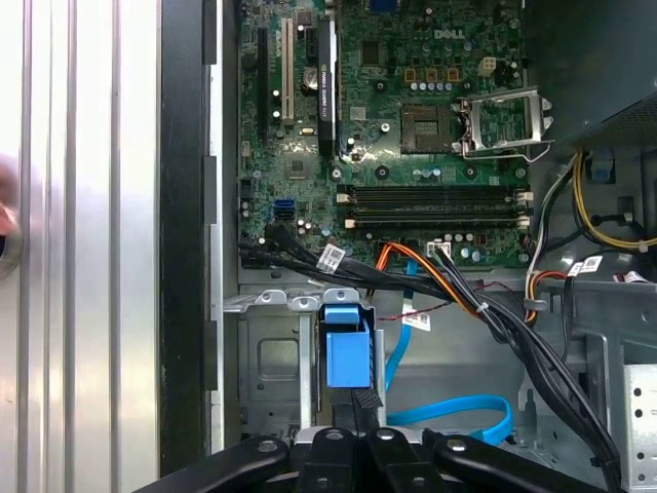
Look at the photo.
* **estimated 3D distance, the blue-framed disk near (348, 354) to point (209, 295):** 7.1cm.
* **the blue-framed disk near (348, 354)/point (547, 293) closer to camera:** The blue-framed disk near (348, 354).
* **camera depth of point (110, 375):** 35.1cm.
* **distance from camera to point (388, 473):** 9.3cm.
* **point (209, 295) compared to point (607, 162), nearer:** Point (209, 295).
* **measured depth of point (153, 127):** 36.3cm.
